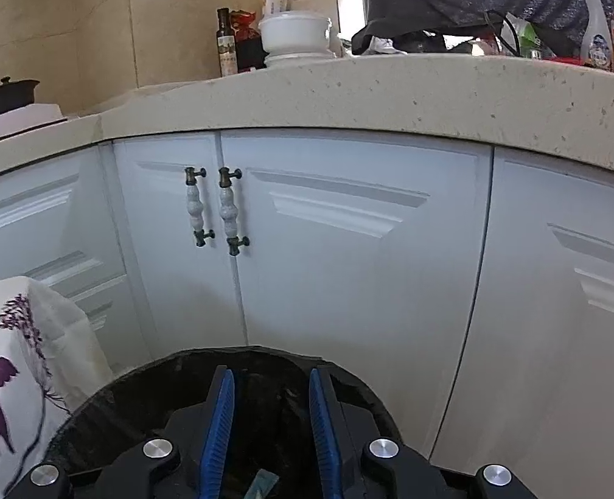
Is the distance from the camera to the spot at pixel <240, 182> greater than the distance to the spot at pixel <291, 40>? Write 1 for yes and 0 for no.
=> 0
Between the spot at pixel <449, 14> and the spot at pixel <372, 493>, which is further from where the shot was taken?
=> The spot at pixel <449, 14>.
What is the distance between the camera and the spot at pixel <209, 96>?
=> About 40.9cm.
I want to know how far the spot at pixel <209, 96> is from the spot at pixel <204, 157>.
=> About 10.6cm.
In this image, which is closer: the spot at pixel <235, 357> or the spot at pixel <204, 157>?
=> The spot at pixel <235, 357>.
